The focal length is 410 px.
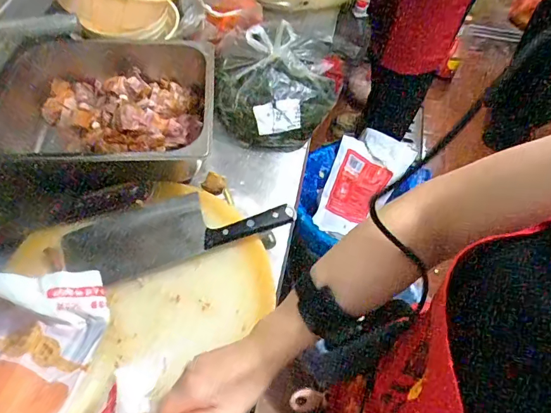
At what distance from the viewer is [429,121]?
6.088 feet

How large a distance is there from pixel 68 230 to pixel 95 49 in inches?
13.00

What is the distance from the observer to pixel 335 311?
378 millimetres

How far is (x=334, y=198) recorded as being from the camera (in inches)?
48.03

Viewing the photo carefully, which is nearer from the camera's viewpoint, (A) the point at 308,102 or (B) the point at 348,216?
(A) the point at 308,102

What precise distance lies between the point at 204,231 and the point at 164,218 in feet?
0.215

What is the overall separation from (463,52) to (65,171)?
71.84 inches

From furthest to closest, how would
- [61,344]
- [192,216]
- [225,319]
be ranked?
[192,216] → [225,319] → [61,344]

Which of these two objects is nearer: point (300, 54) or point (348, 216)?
point (300, 54)

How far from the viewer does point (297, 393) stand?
1.941 ft

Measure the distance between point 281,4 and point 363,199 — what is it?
0.606m

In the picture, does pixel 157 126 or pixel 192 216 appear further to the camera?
pixel 157 126

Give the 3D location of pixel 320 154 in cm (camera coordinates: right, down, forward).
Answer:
(13.5, -15.6, 122.7)

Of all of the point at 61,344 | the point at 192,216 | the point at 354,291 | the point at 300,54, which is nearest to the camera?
the point at 354,291

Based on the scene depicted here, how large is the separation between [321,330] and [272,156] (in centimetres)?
38.1

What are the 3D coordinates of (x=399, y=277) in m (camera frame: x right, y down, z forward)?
(0.110, 0.063, 0.365)

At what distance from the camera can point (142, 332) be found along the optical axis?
52.3 centimetres

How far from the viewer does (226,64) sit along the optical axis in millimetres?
688

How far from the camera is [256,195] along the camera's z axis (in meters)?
0.692

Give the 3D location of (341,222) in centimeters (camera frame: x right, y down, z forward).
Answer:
(19.4, 4.6, 121.5)

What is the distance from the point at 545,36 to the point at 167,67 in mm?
1330

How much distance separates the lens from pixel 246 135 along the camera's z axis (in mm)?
686

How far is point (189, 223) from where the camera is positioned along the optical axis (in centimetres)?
58.6
